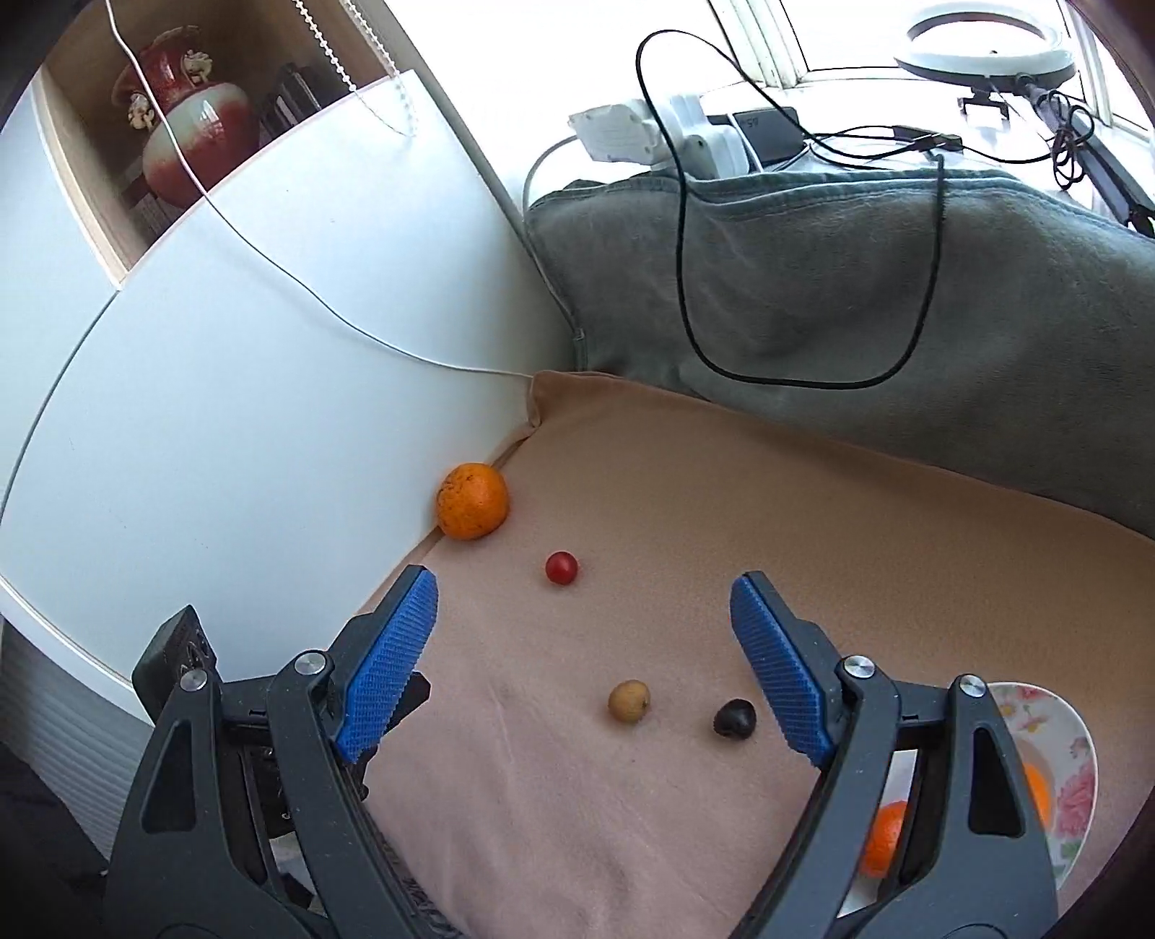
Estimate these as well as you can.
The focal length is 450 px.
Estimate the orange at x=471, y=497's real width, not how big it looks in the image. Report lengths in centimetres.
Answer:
6.7
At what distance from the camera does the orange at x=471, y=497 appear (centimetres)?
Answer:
38.0
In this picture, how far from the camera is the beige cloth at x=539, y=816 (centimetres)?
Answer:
21.0
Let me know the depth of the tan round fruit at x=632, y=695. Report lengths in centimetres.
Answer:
23.3
